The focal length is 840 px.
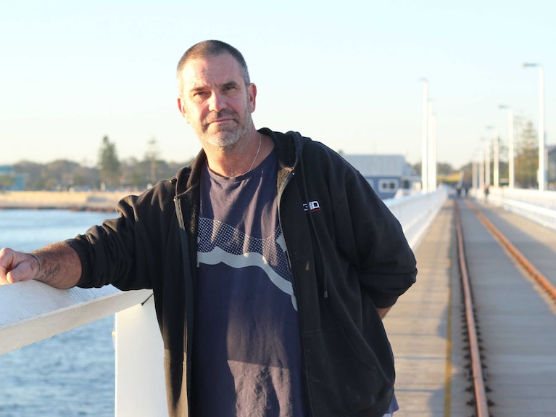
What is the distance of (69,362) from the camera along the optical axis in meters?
19.4

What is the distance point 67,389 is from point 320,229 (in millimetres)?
15452

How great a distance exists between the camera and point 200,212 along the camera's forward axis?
277 centimetres

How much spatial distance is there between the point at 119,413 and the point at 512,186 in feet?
218

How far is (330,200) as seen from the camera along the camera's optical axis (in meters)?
2.72

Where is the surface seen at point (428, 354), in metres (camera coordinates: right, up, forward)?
(1.46, -1.41, 8.17)

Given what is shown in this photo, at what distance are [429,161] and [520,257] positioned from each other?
125ft

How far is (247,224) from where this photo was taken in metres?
2.67

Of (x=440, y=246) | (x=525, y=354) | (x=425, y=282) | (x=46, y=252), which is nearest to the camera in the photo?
(x=46, y=252)

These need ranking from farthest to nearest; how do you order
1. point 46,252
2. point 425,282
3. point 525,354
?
1. point 425,282
2. point 525,354
3. point 46,252

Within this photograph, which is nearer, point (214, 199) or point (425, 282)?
point (214, 199)

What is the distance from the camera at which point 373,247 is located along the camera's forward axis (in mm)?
2784

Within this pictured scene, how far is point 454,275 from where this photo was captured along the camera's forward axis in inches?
612

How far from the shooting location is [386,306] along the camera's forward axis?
3.00m

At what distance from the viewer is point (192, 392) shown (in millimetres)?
2737

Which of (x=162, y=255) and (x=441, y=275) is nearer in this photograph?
(x=162, y=255)

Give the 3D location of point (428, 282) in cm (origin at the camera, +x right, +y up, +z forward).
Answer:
(251, -123, 1412)

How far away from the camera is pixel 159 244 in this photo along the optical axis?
9.45ft

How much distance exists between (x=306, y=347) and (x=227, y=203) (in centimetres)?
53

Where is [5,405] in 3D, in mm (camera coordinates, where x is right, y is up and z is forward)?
(-5207, -3767, 16121)

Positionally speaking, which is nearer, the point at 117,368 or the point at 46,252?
the point at 46,252

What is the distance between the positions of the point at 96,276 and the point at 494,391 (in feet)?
16.5

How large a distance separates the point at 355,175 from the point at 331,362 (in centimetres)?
62
